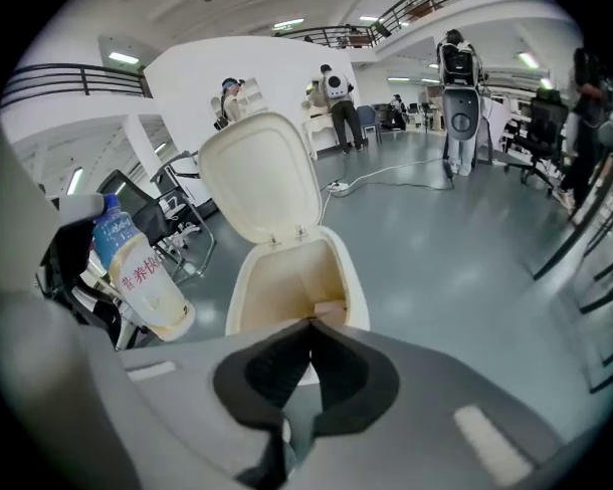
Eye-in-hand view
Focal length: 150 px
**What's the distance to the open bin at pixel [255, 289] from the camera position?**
32.5 centimetres from the camera.

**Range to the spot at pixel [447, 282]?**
Roughly 48.1 centimetres from the viewpoint.

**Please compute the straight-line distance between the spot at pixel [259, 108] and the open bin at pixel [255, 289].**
Estimated: 329.8 centimetres.

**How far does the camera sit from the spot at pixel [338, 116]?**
222.1 centimetres from the camera.

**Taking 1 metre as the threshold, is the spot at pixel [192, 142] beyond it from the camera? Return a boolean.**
True

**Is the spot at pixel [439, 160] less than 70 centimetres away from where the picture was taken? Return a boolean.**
False

